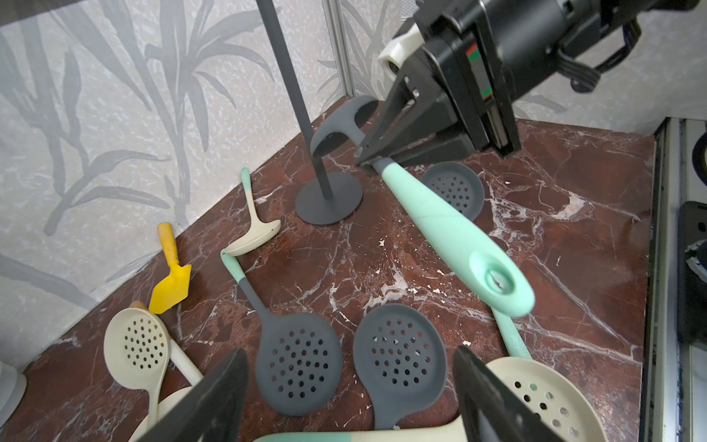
Input: Looking at the image, how far left or right of the fingertips is the grey skimmer at [451, 237]? Report lengths in cm. Reply in plain English.
Output: Approximately 4.5 cm to the right.
Input: What's the left-right, up-down, front-back correction to get the jaws on the dark utensil rack at [295, 96]? Report lengths in cm. Reply in plain English.
Output: Head 8.2 cm to the left, 7.5 cm up and 33.5 cm forward.
Input: wrist view, fingers at the grey skimmer at [451, 237], up or down? Reply in plain English.
Output: Move up in the image.
Input: How far does the grey skimmer at [451, 237] lie from the point of view of this shot? Report lengths in cm. Reply in plain English.
Output: Its depth is about 11.2 cm.
